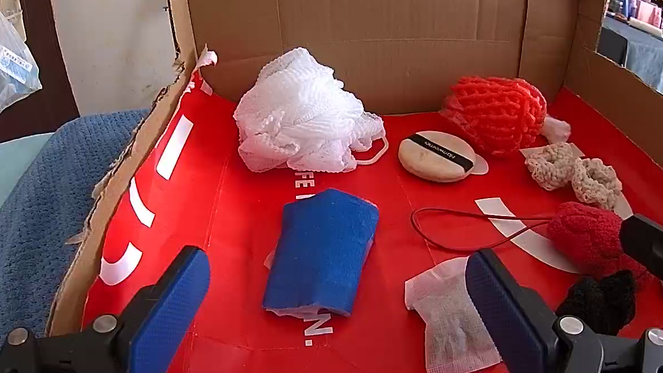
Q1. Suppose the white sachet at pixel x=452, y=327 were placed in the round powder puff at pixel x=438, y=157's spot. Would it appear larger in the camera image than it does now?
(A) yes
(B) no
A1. (B)

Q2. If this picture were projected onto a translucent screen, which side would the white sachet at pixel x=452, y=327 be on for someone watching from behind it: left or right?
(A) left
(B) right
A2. (A)

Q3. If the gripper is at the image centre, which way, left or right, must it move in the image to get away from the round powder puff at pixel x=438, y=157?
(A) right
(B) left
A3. (B)

